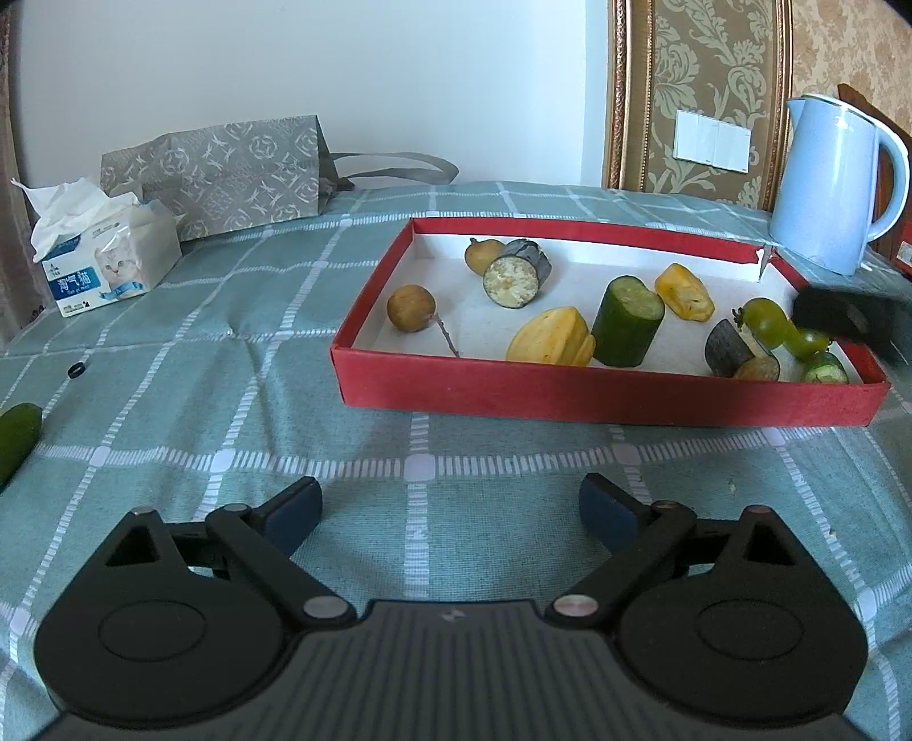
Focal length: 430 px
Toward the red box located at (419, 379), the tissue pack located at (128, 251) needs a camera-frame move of 27.8 cm to the right, 11.6 cm down and 10.9 cm back.
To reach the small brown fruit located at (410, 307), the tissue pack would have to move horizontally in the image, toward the right.
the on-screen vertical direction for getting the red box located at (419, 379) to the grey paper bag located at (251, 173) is up
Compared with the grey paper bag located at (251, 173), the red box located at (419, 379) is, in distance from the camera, closer.
